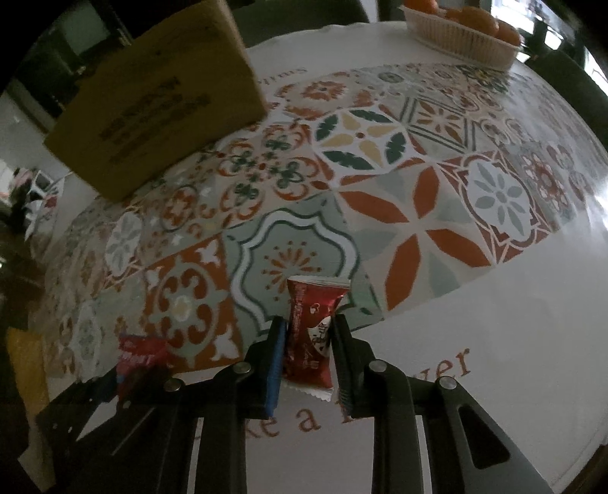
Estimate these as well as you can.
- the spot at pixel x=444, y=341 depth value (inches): 4.8
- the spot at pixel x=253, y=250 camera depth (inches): 6.5
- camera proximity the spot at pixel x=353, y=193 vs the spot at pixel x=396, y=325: spot at pixel x=396, y=325
